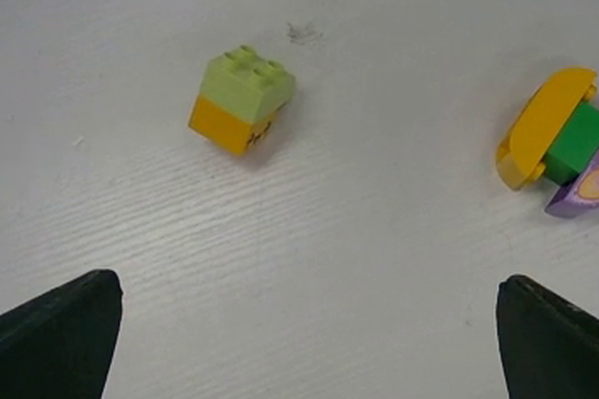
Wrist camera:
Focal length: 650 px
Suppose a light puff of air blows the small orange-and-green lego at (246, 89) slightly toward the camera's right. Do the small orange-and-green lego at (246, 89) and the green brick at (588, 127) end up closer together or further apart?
Closer together
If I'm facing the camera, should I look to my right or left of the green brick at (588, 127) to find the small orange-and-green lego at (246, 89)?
Right
